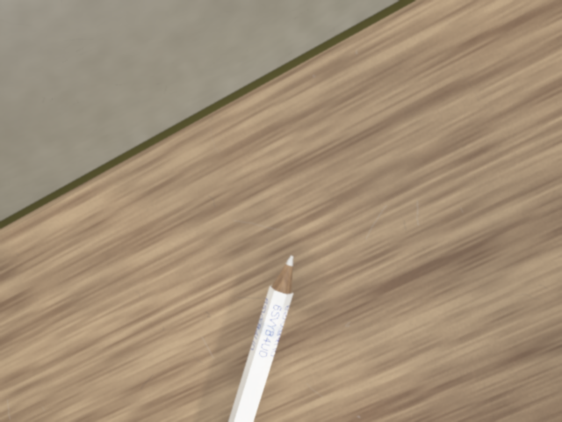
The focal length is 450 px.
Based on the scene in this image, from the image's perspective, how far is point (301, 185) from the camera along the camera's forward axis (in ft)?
0.503

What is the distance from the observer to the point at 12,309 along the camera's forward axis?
169 mm

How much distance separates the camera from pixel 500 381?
6.08 inches

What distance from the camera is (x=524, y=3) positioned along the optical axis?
0.461 feet

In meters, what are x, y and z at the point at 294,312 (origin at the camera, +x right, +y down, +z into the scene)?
(0.005, 0.036, 0.159)

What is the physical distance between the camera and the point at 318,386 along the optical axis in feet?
0.528

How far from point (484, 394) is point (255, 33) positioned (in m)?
0.627

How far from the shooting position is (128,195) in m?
0.160

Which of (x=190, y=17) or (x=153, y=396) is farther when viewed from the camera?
(x=190, y=17)

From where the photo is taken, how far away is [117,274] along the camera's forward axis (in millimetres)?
163

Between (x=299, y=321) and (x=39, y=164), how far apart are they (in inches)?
29.64

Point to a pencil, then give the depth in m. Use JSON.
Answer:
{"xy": [263, 346], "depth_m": 0.153}

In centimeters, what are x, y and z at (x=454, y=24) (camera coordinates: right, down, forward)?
(5.5, -5.9, 14.3)

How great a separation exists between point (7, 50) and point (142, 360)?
0.364 m

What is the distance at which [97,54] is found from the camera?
0.492m

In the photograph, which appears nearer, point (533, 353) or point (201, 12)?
point (533, 353)

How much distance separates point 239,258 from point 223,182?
27 millimetres

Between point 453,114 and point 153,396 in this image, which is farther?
point 153,396
